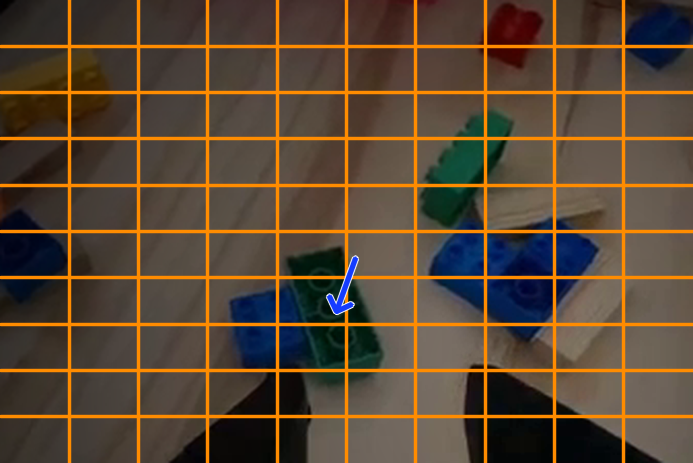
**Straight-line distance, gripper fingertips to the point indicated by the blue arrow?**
I'd put it at 0.22 metres.

